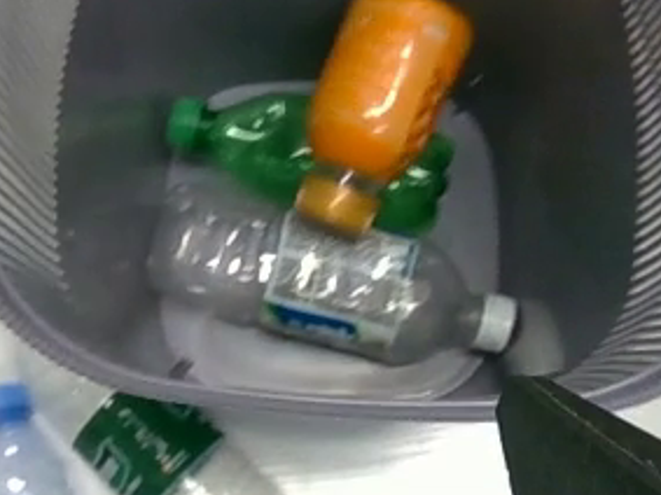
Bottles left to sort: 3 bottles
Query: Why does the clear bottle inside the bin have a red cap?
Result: Its cap is actually white, not red.
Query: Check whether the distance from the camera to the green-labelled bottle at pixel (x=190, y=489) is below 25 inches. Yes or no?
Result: yes
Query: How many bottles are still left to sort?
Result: There are 3 bottles left to sort.
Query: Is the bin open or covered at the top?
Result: The bin is open at the top.
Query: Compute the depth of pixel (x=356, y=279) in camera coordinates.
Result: 19.5 inches
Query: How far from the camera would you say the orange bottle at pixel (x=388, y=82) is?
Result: 17.6 inches
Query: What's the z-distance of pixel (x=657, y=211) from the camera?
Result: 13.4 inches
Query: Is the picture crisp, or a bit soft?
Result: A bit soft and blurry.
